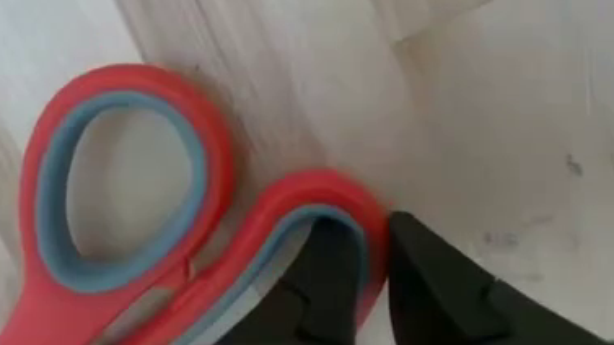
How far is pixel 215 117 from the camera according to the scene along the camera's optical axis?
8.6cm

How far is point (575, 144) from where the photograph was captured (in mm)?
81

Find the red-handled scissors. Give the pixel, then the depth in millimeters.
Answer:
(140, 231), 95 millimeters

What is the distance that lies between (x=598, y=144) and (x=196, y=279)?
0.069 meters

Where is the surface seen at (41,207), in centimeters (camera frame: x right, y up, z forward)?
(-4.5, -0.6, 9.0)

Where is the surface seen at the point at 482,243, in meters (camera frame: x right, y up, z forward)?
(0.029, -0.012, 0.087)

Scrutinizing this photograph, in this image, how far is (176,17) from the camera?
0.276ft

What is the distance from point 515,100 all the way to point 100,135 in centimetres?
6.9

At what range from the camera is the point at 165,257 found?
89 millimetres

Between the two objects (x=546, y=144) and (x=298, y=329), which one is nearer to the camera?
(x=298, y=329)

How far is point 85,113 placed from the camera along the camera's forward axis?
0.284ft

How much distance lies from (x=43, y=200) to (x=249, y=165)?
0.036 metres

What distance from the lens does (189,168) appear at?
0.091 m

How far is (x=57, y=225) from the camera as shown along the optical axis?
0.301 ft

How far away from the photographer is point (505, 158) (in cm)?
8.3

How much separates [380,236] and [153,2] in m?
0.053

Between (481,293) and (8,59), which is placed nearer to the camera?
(481,293)
